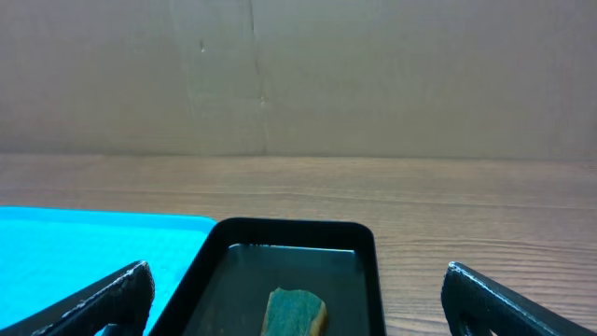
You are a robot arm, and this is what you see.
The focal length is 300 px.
1. the depth at the sponge seen at (x=294, y=313) in metres? No need to be exact.
It's 0.26 metres away.
2. Estimate the camera's range to the point at (x=320, y=280). In metres, please. No need to be exact.
0.33 metres from the camera.
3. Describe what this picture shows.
A gripper's two dark fingers reach in over a wooden surface that holds a black tray with a small item in it and a bright blue item to the left, with a plain grey wall behind.
4. How far away from the viewer does the point at (x=165, y=202) sit in metres? No need to be exact.
Roughly 0.50 metres.
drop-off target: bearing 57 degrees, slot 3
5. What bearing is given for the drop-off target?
The bearing given for the drop-off target is 57 degrees.
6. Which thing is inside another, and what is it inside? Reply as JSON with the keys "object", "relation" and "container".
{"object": "small green and tan item", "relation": "in", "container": "black tray"}
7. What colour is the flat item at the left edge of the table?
Bright blue
8. Now determine: the point at (x=557, y=272) or the point at (x=28, y=63), which is farther from the camera?
The point at (x=28, y=63), it's more distant.
